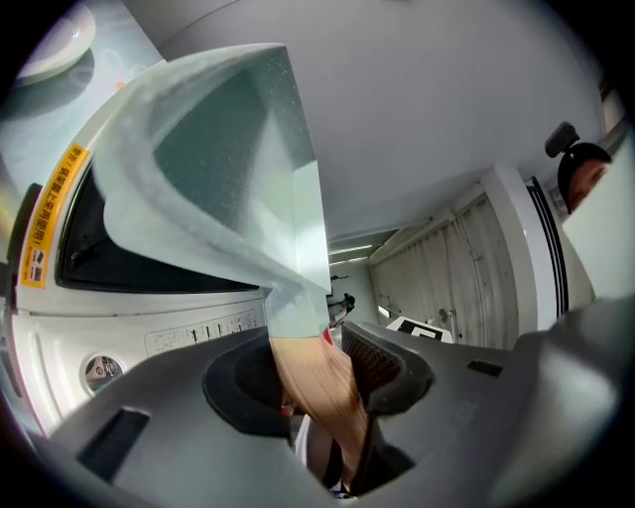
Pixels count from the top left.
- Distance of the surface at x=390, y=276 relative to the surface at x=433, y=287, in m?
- 1.96m
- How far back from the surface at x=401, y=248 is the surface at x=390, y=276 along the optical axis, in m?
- 1.22m
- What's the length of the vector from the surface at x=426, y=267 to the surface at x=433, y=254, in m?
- 0.35m
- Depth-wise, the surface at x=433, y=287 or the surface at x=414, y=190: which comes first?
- the surface at x=414, y=190
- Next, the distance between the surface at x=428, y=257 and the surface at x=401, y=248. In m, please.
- 0.71m
